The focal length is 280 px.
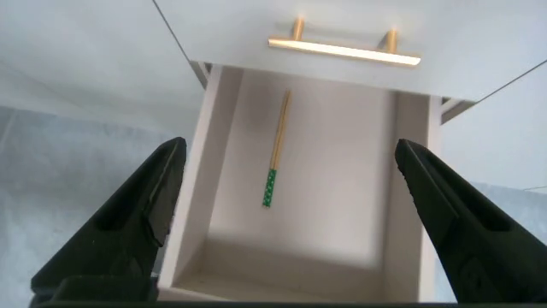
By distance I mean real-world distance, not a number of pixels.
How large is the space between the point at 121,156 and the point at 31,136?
1.084 feet

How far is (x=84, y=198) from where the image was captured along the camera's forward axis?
89.9cm

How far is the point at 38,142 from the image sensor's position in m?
0.938

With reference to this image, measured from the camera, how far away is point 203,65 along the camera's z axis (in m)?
0.381

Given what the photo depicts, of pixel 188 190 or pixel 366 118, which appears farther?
pixel 366 118

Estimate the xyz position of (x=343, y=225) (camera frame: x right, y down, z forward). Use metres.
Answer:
(0.135, 0.136, 0.531)

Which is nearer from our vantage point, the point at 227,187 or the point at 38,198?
the point at 227,187

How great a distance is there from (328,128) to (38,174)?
965 millimetres

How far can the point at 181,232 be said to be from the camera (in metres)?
0.390

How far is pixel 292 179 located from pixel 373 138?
0.183 metres

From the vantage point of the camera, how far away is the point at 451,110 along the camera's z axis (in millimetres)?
431

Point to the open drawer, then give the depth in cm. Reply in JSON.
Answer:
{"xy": [196, 185], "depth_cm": 41.6}

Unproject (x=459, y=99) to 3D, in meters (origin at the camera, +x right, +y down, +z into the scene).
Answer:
(0.257, -0.074, 0.381)

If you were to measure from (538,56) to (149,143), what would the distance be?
0.941 meters

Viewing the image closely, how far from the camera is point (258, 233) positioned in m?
0.527

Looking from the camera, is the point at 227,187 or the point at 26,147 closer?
the point at 227,187

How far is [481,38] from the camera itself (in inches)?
10.14

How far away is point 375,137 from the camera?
1.850 feet
